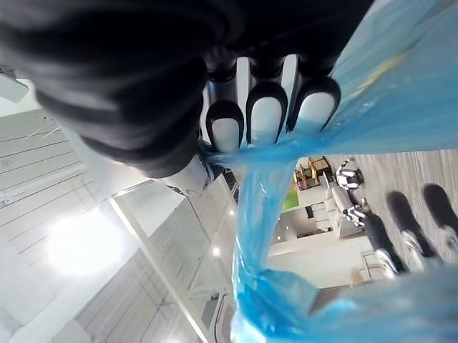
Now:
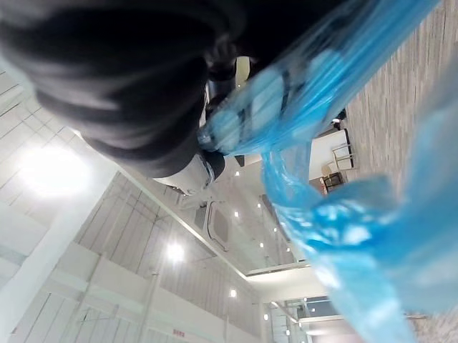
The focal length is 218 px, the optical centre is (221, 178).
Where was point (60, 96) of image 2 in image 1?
on the gripper
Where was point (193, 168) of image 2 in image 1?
on the gripper
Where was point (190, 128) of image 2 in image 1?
on the gripper
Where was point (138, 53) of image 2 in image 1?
on the gripper
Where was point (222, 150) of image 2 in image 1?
on the gripper
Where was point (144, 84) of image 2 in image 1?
on the gripper
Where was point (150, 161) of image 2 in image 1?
on the gripper
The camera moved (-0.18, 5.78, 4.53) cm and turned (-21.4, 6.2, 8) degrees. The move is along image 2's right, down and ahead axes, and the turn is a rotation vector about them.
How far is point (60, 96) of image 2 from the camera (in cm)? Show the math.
In image 1: it moves with the camera, so can't triangulate
Depth by eye: about 4.1 cm
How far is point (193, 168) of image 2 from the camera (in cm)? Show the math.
In image 1: it moves with the camera, so can't triangulate
Depth by eye: about 8.4 cm
